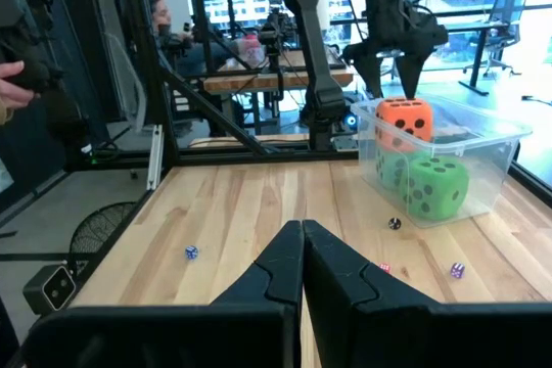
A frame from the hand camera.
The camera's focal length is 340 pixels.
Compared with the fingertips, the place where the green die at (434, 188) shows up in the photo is higher.
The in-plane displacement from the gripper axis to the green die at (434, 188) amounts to 23 centimetres to the right and 13 centimetres down.
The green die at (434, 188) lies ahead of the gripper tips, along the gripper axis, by 37 centimetres.
